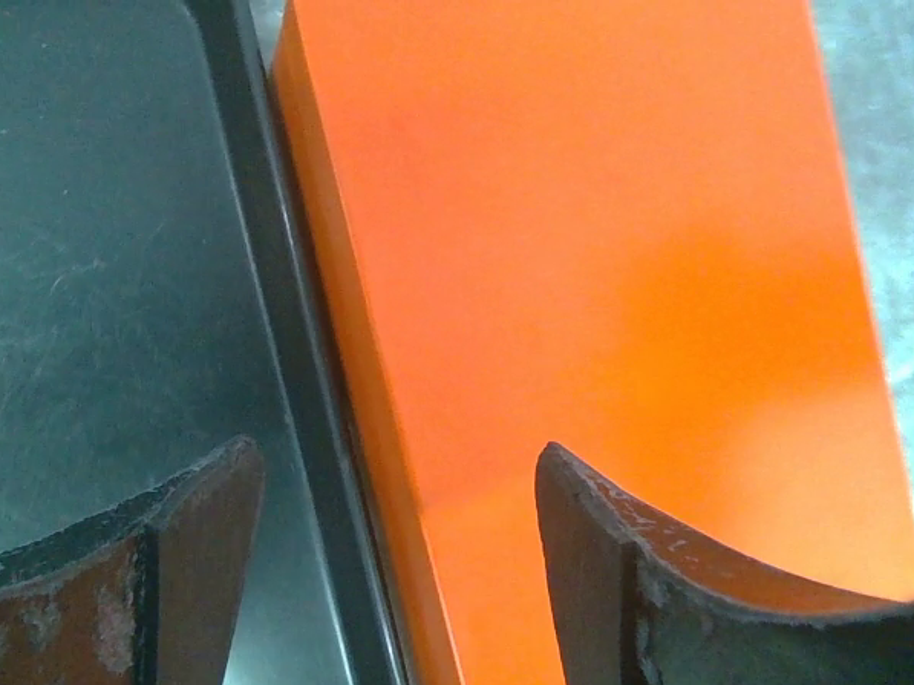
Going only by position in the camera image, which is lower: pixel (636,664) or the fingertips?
Pixel (636,664) is lower in the camera image.

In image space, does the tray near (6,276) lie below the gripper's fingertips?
No.

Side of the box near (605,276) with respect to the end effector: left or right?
right

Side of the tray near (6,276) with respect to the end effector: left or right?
left

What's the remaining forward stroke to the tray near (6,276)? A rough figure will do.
8 centimetres more.

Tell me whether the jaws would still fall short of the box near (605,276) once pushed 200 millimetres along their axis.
No.

